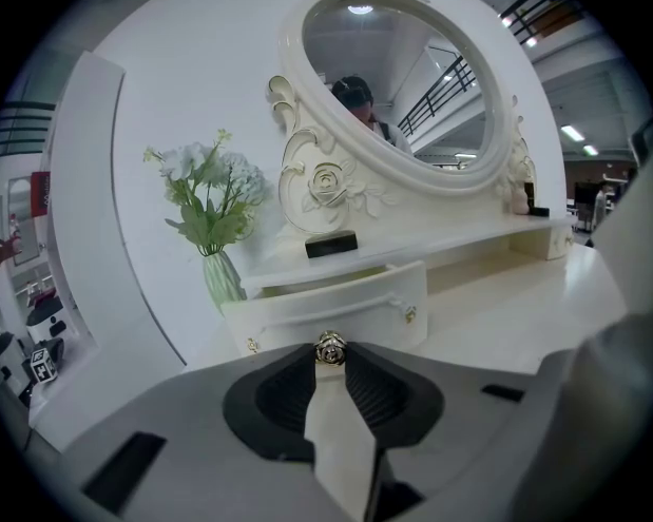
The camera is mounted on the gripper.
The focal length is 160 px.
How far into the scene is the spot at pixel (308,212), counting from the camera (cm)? 26.4 cm
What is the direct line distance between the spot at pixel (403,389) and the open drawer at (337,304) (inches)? 2.7 in
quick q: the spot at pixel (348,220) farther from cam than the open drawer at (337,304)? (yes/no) yes
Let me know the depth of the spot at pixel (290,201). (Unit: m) 0.259 m
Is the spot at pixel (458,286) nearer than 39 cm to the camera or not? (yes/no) yes
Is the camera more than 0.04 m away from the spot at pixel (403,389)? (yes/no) yes
